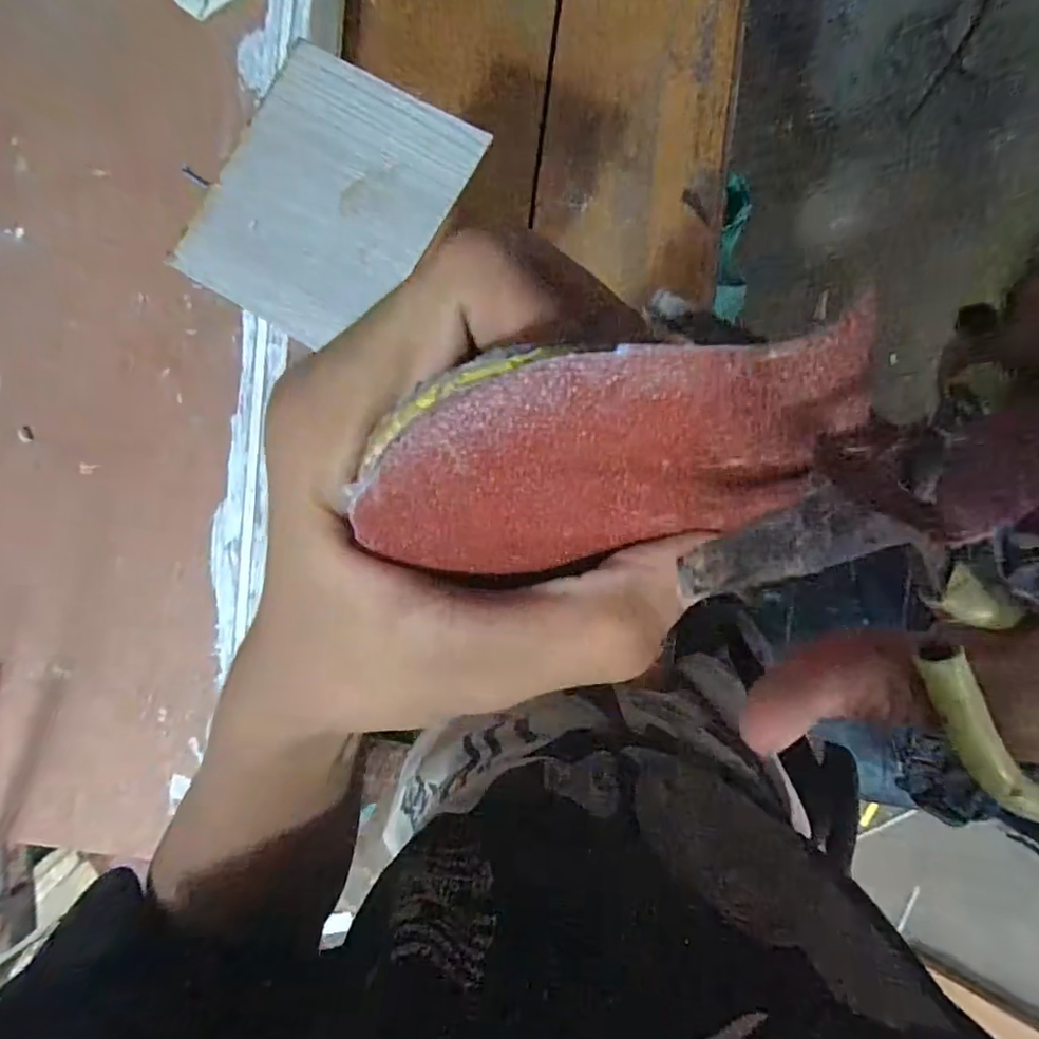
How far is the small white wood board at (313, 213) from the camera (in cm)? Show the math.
Edge pixels: (400, 88), (263, 320)
Actual span ≈ 14.7 cm
Span in pixels = √((400 - 263)² + (320 - 88)²) = 269 px
Focal length ≈ 600 px
Depth = focal length × actual span / span in pixels = 600 × 14.7 / 269 = 32.8 cm
